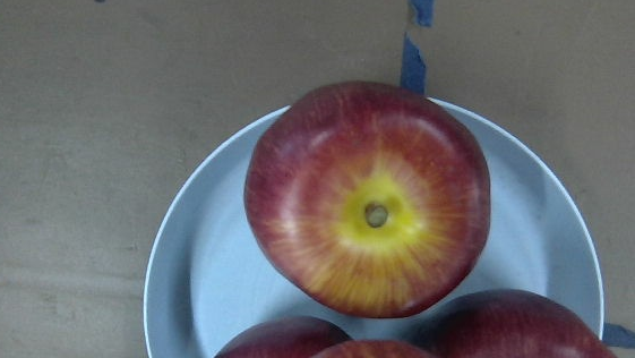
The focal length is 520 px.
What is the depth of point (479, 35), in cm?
20.2
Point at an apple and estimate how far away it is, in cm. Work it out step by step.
Position in the image: (368, 186)
Endpoints: (276, 121), (466, 275)
Span in the image = √((466 − 276)² + (275 − 121)²) = 245 px
Physical span ≈ 7.2 cm
Distance from the camera = focal length × physical span ÷ span in the image = 520 × 7.2 ÷ 245 = 15.3 cm
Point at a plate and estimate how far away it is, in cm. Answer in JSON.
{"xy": [212, 283], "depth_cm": 22.4}
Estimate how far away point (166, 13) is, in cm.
20.7
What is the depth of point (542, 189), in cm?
19.7
